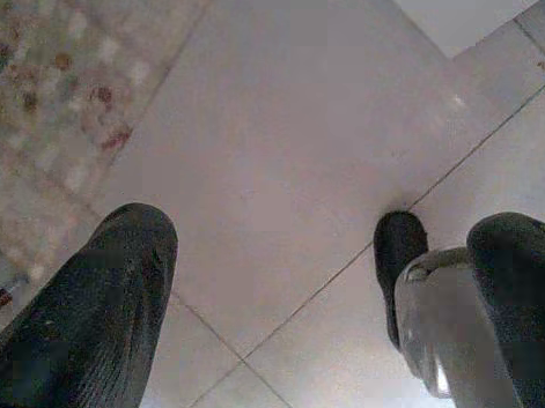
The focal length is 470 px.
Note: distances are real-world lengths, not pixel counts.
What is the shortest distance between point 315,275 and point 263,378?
176mm

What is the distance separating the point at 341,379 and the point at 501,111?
0.420 metres

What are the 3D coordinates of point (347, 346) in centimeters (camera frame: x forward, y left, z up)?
(65.1, -10.5, -20.0)

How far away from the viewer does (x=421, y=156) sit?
595 millimetres

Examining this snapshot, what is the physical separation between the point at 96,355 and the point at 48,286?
0.016 m

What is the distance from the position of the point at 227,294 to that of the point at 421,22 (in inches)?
16.99

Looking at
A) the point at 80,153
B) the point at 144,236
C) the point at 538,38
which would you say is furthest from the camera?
the point at 80,153

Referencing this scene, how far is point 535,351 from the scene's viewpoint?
7.6 centimetres

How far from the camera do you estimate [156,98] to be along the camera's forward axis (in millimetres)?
645

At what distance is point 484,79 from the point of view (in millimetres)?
570

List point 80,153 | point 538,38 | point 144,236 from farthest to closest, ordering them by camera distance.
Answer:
point 80,153, point 538,38, point 144,236

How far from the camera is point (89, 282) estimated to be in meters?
0.070

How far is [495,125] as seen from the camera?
0.575 metres

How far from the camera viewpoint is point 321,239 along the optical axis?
63.1cm

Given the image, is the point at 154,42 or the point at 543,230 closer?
the point at 543,230

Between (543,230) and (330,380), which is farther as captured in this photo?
(330,380)

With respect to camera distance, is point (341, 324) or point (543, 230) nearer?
point (543, 230)

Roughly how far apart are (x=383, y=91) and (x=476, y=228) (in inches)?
20.52

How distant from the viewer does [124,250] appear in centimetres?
7.9

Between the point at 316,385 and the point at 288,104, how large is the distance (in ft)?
1.300

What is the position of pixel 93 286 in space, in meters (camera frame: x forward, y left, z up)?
(0.069, 0.026, -0.012)

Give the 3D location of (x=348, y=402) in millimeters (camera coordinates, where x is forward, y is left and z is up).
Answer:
(663, -109, -286)

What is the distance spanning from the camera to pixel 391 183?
0.606 m
